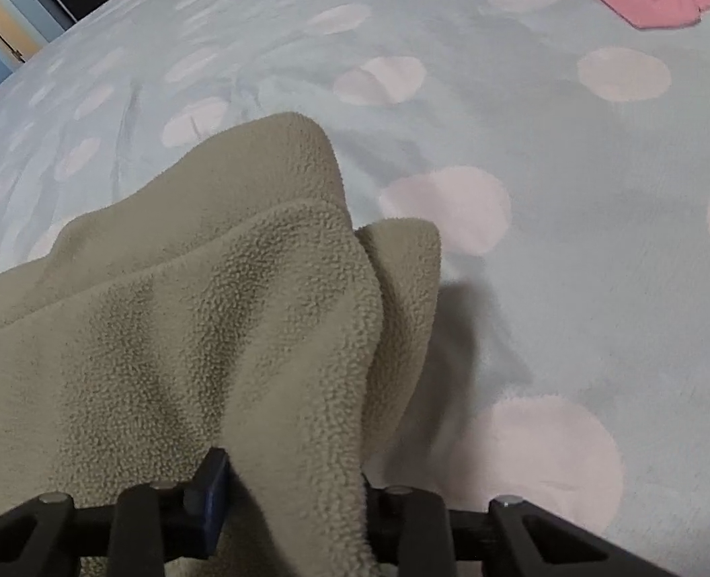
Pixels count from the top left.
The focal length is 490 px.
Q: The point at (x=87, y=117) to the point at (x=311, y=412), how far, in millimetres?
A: 625 mm
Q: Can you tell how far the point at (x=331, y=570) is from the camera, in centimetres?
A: 8.4 cm
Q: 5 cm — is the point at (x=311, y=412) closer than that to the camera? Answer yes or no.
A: no
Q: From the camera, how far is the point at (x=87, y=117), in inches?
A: 22.4 in
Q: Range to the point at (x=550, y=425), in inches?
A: 7.5 in
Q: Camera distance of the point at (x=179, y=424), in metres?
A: 0.131 m
